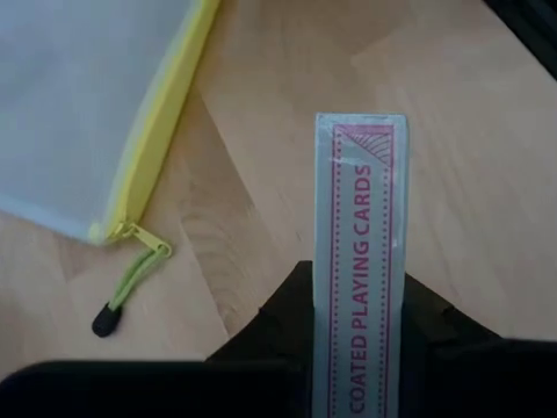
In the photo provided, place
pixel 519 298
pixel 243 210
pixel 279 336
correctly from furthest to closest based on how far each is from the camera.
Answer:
pixel 243 210 > pixel 519 298 > pixel 279 336

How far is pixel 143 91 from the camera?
10.11 inches

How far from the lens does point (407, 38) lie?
0.685 ft

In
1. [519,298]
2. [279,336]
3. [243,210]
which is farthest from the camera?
[243,210]

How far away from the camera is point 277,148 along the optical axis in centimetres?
21.8

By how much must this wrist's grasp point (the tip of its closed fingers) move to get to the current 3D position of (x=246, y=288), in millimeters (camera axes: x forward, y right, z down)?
(96, -33, 23)

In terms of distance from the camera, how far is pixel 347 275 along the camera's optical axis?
7.6 cm

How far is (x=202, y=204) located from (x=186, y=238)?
0.022m

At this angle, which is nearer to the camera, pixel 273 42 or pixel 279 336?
pixel 279 336

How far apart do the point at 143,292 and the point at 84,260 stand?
1.96 inches

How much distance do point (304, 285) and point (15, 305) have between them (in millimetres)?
246

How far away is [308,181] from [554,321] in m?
0.133

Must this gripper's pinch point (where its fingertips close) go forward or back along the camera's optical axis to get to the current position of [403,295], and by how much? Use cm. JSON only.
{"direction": "back", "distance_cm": 3.2}

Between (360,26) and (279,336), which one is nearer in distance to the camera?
(279,336)

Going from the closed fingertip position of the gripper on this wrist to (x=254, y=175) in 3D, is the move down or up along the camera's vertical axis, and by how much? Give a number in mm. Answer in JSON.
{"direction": "up", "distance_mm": 39}

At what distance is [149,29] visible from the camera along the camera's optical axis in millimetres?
268

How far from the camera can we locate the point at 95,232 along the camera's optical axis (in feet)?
0.777

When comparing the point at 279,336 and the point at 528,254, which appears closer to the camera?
the point at 279,336

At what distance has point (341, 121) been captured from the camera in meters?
0.077

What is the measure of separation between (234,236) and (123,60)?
0.511 ft

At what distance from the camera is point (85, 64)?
11.00 inches

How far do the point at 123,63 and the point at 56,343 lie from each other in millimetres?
189

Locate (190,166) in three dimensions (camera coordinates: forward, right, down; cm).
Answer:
(23.3, -5.3, -2.6)

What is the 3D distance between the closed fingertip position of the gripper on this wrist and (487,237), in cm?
10.7

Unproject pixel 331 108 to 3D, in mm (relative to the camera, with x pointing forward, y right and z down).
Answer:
(214, 30, -57)

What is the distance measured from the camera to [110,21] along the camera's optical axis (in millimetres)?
281

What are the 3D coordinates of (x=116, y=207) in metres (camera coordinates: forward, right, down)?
(0.229, -0.096, -0.001)
